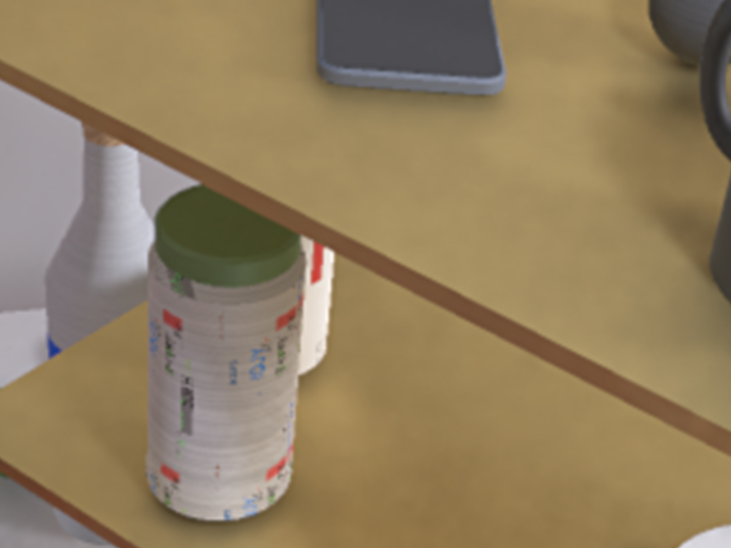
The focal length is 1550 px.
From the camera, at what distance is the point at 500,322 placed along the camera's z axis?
0.51m

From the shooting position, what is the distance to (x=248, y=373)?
2.199 ft

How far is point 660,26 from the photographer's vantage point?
65.0cm

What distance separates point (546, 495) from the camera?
754mm

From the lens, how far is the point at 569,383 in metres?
0.83

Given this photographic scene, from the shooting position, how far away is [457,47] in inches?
25.33

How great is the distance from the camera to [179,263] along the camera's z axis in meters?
0.65
